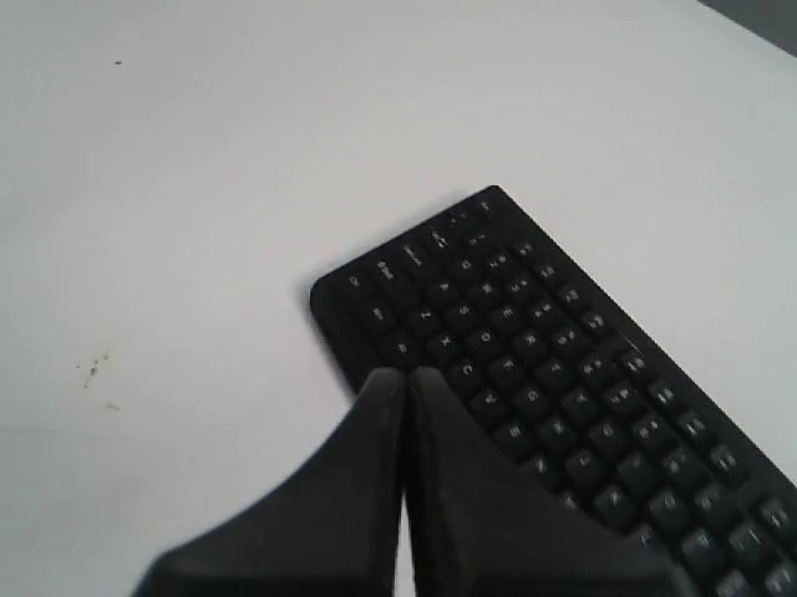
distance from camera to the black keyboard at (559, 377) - 31 centimeters
